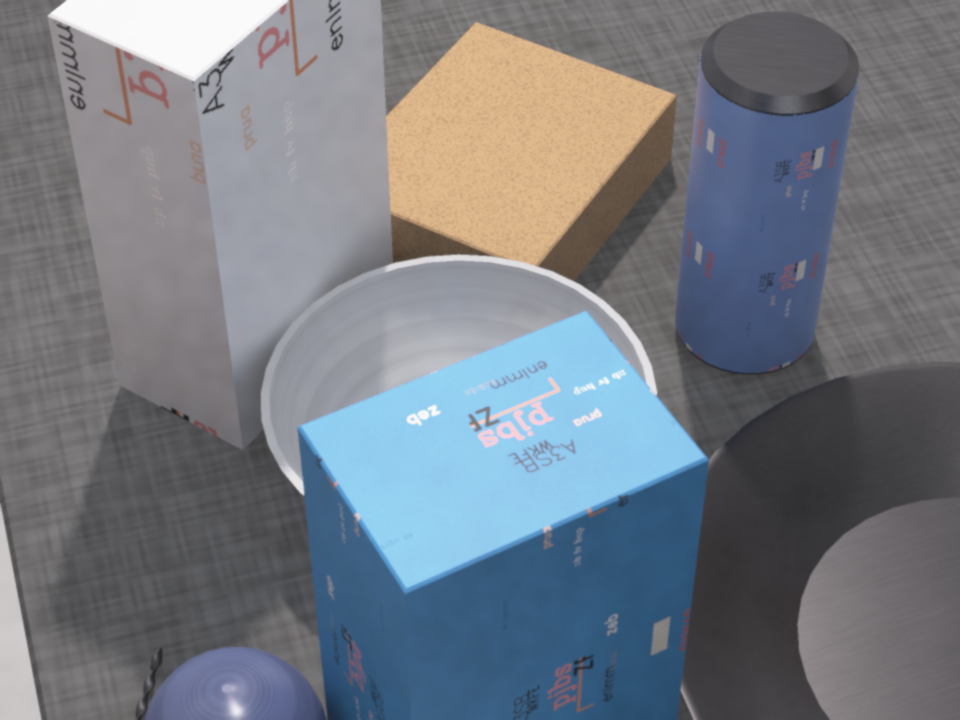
[request] Say the depth of pixel column 359, row 160. Answer in mm. Just the number.
[reply] 725
[request] Estimate the real-world distance between the can near column 763, row 189 and pixel column 754, row 480. Answer in mm. Just the number.
[reply] 100
[request] Give me the range from the camera to the can near column 763, row 189. Answer in mm. Just the number.
[reply] 692
[request] Estimate the distance between the camera and the box near column 223, row 181. Answer in mm. Just the number.
[reply] 652
